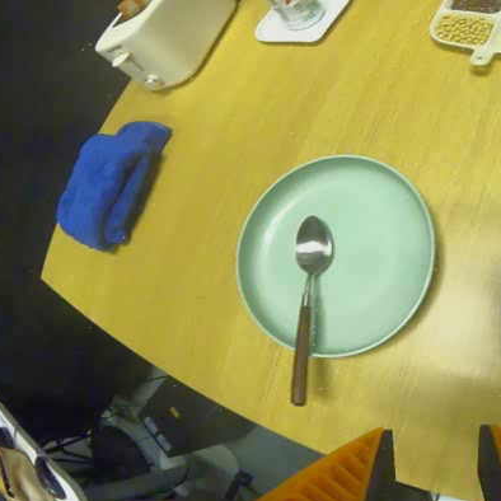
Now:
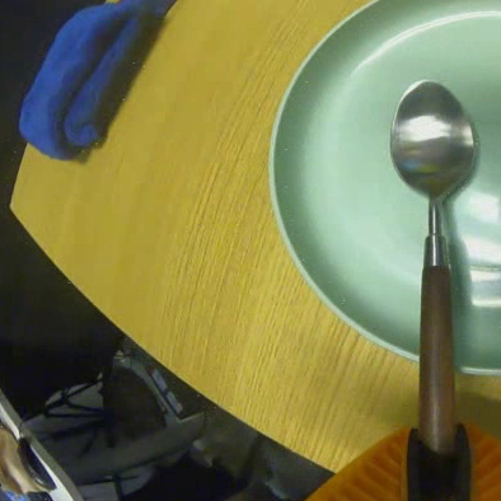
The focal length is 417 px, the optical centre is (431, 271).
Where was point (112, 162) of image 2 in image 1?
[137, 254]
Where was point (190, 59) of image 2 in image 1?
[184, 191]
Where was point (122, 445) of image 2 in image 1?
[111, 484]
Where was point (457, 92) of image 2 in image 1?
[324, 220]
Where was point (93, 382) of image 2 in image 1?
[83, 436]
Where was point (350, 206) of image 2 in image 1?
[275, 285]
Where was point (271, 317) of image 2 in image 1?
[239, 342]
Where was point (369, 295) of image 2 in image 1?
[283, 326]
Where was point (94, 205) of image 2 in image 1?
[125, 280]
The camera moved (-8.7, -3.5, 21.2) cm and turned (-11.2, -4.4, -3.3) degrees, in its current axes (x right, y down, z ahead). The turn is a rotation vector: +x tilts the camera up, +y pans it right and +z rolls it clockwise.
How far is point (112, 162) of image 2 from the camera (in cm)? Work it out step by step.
Same point in image 1: (137, 254)
Lens distortion: too large to triangulate
Depth ≈ 26.7 cm
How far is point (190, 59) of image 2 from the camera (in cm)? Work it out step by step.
Same point in image 1: (184, 191)
Lens distortion: too large to triangulate
Depth ≈ 24.8 cm
